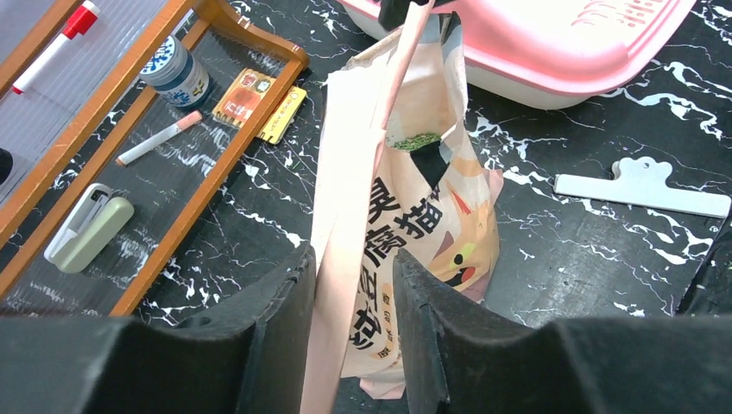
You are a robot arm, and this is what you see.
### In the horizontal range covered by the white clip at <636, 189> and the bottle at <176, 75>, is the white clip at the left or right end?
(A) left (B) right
(B) right

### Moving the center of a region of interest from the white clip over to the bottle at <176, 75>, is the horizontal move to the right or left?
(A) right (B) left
(B) left

